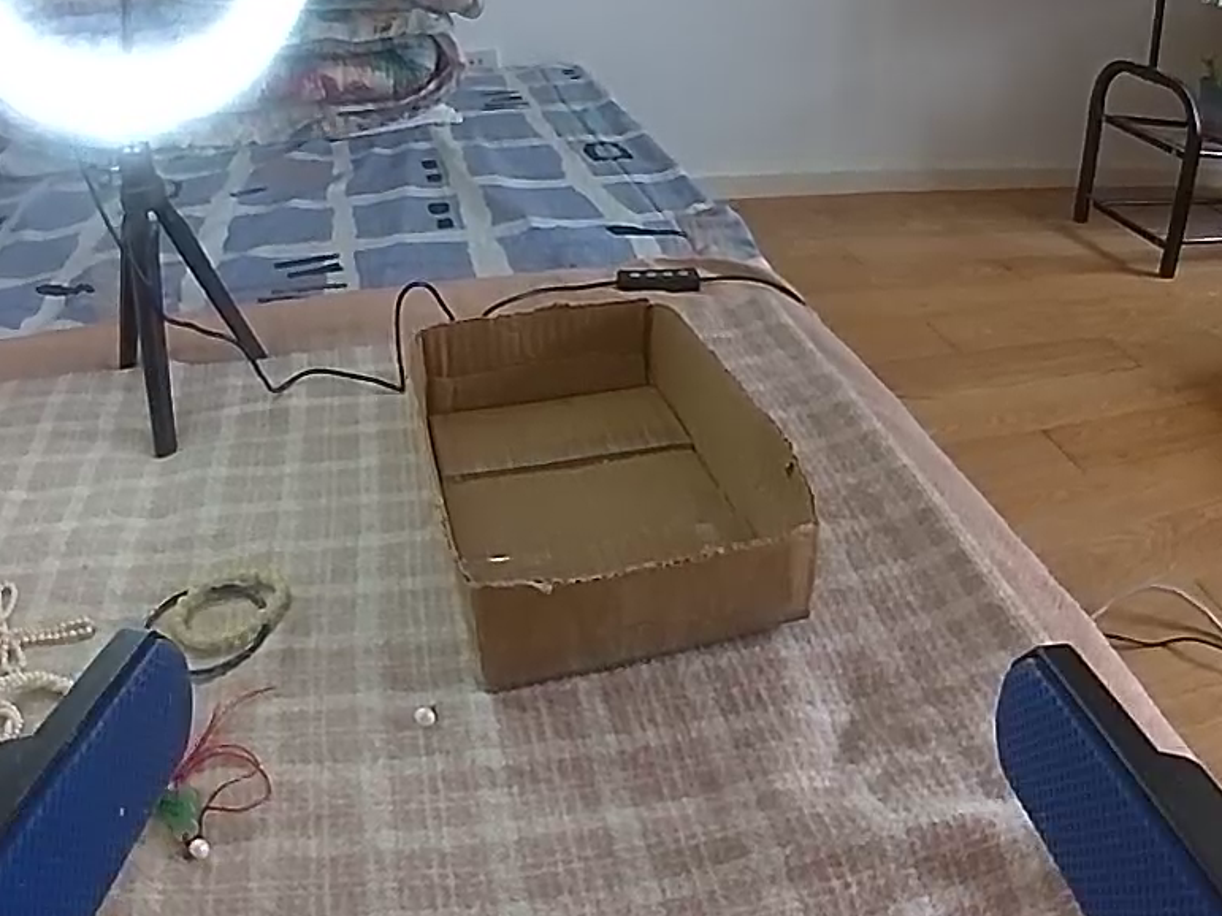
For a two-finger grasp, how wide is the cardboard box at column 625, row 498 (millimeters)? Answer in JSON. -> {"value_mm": 191}
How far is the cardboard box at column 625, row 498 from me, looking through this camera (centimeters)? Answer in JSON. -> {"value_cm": 55}
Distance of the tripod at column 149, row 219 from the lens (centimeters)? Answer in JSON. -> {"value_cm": 61}
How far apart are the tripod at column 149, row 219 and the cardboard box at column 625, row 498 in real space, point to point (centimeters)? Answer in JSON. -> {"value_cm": 36}
